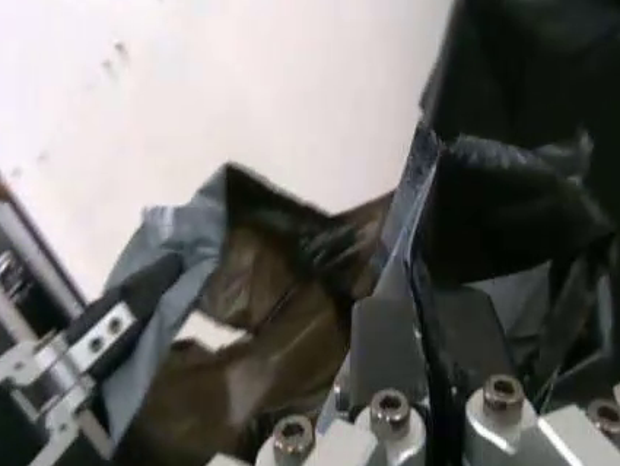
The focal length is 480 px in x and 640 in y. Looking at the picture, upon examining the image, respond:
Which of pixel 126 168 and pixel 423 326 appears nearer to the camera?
pixel 423 326

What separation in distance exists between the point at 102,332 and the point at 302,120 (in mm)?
315

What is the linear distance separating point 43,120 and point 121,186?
126 mm

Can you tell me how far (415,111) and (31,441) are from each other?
36.0 centimetres

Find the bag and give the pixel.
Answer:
(496, 222)

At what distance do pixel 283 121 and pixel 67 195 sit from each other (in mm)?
386

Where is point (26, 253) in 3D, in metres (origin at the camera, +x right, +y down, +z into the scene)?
(-0.747, 0.044, 1.339)

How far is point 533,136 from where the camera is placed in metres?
0.369

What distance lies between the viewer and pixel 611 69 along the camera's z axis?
330 millimetres

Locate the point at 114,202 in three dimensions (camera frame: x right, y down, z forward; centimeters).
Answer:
(-26.7, -3.0, 68.8)

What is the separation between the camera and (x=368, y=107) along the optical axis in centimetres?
46.6

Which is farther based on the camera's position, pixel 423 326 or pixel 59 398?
pixel 59 398

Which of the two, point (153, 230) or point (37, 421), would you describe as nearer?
point (37, 421)

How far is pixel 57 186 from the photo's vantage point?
730 millimetres

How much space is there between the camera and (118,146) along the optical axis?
641 mm

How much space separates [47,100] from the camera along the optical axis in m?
0.665

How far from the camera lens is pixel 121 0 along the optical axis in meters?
0.549

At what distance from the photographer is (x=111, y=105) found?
61.8 centimetres
